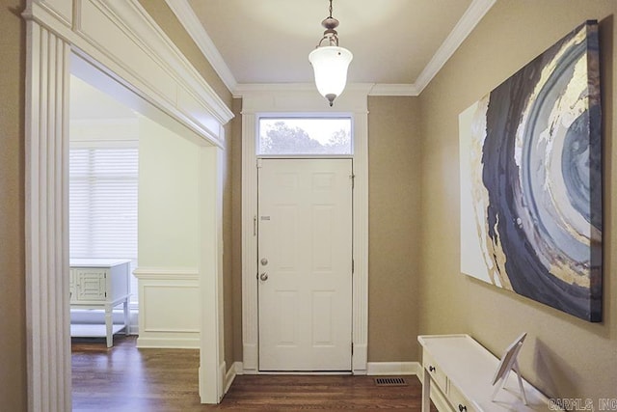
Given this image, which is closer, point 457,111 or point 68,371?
point 68,371

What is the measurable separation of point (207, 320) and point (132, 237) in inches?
86.7

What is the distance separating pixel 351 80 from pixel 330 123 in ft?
1.51

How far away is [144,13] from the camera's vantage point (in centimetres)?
145

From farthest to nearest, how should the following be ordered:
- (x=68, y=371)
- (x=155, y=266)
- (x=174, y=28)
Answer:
(x=155, y=266), (x=174, y=28), (x=68, y=371)

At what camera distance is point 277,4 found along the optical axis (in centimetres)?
193

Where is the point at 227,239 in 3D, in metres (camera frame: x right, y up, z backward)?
(-0.73, -0.30, -3.00)

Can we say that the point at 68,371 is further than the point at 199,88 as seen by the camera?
No

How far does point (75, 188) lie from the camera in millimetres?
4250

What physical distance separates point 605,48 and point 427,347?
1.59 meters

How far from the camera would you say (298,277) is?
3.18 meters

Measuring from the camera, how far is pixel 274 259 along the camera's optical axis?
125 inches

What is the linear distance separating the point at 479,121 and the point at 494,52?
0.36 meters

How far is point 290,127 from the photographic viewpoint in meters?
3.30

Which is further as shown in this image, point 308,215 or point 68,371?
point 308,215

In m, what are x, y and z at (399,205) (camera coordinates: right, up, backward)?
(0.86, 0.01, -3.15)

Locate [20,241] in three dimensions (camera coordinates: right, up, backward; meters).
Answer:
(-0.81, -0.10, -0.94)

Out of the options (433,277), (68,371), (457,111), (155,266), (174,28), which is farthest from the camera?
(155,266)

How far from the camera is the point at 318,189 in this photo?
316 centimetres

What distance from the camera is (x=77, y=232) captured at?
426cm

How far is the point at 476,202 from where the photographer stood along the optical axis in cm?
192

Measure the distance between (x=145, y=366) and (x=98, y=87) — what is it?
291 cm

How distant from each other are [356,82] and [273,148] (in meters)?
1.00
